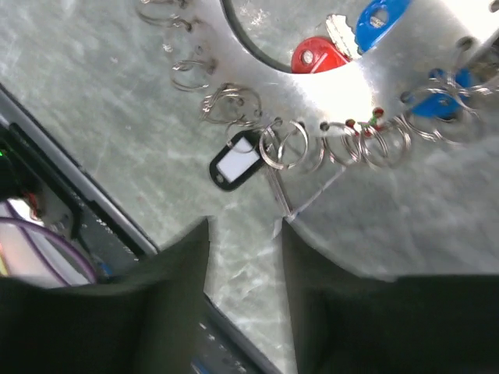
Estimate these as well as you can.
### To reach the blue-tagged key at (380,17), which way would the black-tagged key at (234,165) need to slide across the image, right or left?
right

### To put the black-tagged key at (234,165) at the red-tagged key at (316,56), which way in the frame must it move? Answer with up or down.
up

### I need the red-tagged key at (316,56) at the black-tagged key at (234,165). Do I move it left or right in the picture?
left

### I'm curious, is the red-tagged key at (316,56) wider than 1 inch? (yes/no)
no

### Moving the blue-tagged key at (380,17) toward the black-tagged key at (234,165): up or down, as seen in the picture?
down

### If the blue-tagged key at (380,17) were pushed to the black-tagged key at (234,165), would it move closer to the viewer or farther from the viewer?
farther

